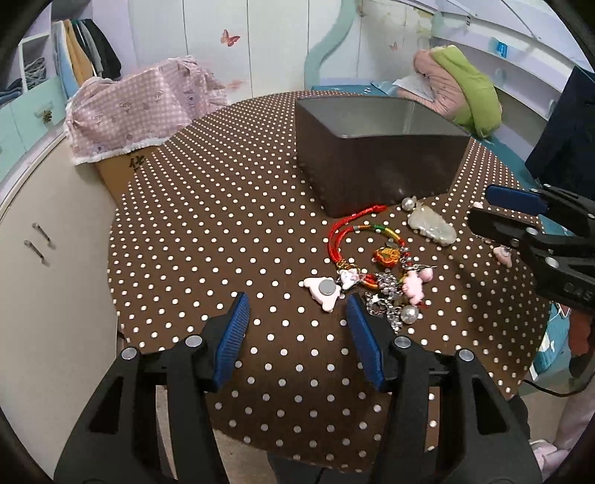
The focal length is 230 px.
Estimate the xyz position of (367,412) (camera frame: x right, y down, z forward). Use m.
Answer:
(0.035, 0.087, 0.087)

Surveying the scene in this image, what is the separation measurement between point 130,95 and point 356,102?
33.89 inches

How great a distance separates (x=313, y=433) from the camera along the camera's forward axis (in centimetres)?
8.2

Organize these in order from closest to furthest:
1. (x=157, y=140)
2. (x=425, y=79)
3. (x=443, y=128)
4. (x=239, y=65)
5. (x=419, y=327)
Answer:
1. (x=419, y=327)
2. (x=443, y=128)
3. (x=157, y=140)
4. (x=425, y=79)
5. (x=239, y=65)

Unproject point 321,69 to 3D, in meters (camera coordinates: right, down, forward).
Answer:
(0.166, -1.190, 1.270)

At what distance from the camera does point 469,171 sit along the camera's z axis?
22.8cm

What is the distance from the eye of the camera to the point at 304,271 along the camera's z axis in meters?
0.14

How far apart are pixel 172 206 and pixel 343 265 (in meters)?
0.16

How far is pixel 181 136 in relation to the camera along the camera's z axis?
0.30 metres

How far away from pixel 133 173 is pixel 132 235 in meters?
0.90

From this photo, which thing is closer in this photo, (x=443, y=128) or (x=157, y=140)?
(x=443, y=128)

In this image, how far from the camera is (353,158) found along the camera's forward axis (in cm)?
13.5

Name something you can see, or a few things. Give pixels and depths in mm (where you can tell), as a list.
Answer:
- round polka-dot table [208, 231]: 170 mm
- pale jade pendant [431, 223]: 158 mm
- red cord bracelet [339, 235]
- dark metal box [379, 148]: 134 mm

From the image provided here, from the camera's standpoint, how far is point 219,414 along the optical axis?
8.7 cm

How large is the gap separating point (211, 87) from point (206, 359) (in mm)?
1354

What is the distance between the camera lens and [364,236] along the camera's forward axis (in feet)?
0.53

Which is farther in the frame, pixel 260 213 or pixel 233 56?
pixel 233 56

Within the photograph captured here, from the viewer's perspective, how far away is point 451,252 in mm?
149
